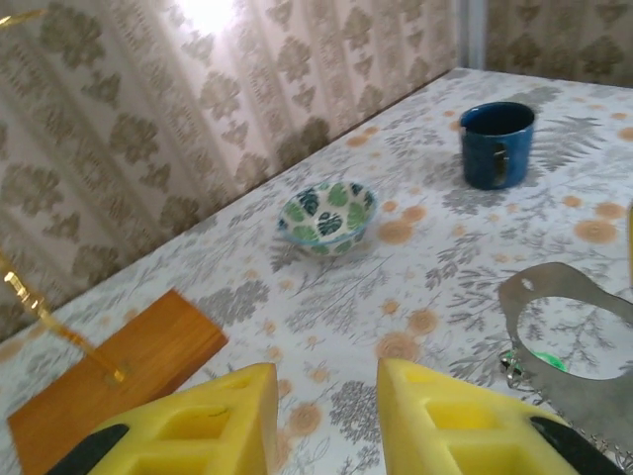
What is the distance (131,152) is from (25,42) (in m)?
0.16

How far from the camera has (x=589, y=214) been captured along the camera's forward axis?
438mm

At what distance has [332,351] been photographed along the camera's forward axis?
0.39 meters

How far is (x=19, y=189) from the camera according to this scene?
479 millimetres

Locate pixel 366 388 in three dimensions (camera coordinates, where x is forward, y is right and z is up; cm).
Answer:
(35.0, 4.2, -13.7)

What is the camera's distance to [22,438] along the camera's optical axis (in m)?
0.38

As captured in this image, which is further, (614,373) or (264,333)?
(264,333)

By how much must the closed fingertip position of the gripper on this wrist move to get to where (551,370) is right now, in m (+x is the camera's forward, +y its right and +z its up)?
(0.227, 0.193, -0.077)

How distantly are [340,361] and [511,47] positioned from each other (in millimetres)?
755

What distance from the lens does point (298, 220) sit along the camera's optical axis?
1.677ft

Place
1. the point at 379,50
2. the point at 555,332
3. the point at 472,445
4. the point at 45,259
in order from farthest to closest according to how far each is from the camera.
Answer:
the point at 379,50
the point at 45,259
the point at 555,332
the point at 472,445

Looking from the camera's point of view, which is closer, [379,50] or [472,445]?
[472,445]

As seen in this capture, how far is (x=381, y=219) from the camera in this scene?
523 millimetres

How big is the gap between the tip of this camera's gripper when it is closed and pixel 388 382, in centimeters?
1.9

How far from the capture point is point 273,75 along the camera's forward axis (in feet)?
2.03

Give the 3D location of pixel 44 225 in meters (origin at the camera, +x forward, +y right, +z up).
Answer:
(0.511, -0.370, 0.017)

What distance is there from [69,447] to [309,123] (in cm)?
56.9

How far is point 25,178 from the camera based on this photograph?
478 millimetres

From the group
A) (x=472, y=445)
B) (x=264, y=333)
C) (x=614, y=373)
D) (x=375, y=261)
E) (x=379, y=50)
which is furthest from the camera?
(x=379, y=50)

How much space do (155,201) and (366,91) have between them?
43.9cm

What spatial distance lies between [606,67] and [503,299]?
562 mm

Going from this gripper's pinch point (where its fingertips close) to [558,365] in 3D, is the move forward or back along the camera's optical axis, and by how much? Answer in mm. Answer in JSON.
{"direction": "forward", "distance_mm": 229}

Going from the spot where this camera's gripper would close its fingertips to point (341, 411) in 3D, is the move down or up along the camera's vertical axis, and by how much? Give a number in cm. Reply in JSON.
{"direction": "down", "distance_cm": 11.9}

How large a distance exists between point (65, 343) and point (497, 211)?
0.58 m

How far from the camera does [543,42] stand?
0.73 meters

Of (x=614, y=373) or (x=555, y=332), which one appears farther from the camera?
(x=555, y=332)

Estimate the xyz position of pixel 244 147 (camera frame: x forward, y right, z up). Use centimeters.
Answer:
(64.0, -12.5, 15.0)
